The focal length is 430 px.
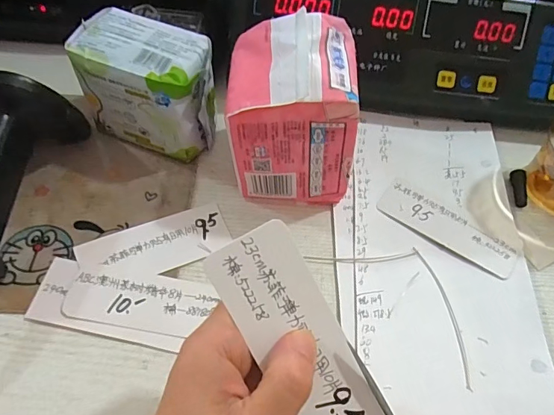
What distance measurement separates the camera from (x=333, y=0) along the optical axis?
372mm

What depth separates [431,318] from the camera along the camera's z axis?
30.7cm

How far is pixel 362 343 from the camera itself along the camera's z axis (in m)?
0.292

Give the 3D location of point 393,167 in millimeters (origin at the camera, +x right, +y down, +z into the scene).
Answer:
(105, -36, 382)

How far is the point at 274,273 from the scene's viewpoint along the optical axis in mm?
200

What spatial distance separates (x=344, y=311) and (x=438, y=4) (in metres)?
0.277

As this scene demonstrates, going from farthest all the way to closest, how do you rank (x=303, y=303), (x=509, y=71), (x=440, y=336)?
(x=509, y=71)
(x=440, y=336)
(x=303, y=303)

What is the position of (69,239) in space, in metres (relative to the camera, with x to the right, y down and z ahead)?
(-0.156, 0.024, 0.323)

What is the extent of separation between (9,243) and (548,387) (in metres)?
0.390

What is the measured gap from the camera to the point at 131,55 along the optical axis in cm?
31.2

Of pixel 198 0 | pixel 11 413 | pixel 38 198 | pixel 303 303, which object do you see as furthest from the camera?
pixel 198 0

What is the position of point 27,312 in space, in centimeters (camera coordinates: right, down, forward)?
(-16.8, 7.1, 29.2)

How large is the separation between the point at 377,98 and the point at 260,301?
10.49 inches

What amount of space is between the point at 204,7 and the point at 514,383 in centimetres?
41.4

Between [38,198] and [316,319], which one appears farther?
[38,198]

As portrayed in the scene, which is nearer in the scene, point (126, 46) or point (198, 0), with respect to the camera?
point (126, 46)

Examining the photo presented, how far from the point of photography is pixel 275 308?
199mm

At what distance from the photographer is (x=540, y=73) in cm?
38.4

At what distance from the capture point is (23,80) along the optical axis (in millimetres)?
306

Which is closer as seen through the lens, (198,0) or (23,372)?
(23,372)

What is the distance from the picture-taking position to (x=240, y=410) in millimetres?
177

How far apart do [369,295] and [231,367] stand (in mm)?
155

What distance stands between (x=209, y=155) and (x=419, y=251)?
0.195 m
